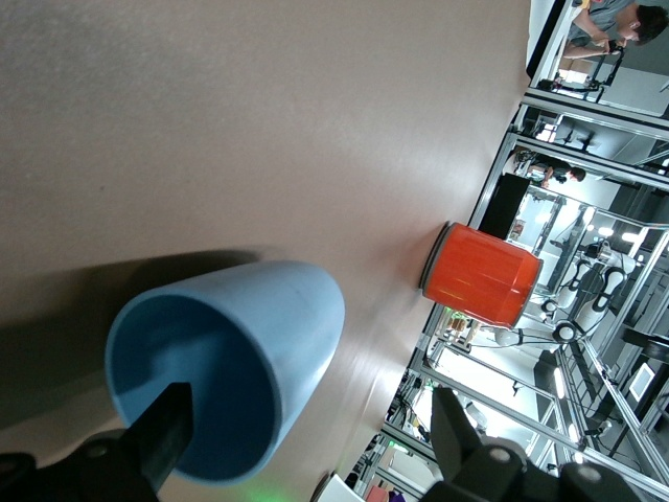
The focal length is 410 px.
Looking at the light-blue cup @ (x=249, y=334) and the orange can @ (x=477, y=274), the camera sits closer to the light-blue cup.
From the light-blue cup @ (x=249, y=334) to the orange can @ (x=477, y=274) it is 28.4 in.
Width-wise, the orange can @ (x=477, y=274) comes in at 7.9 in.
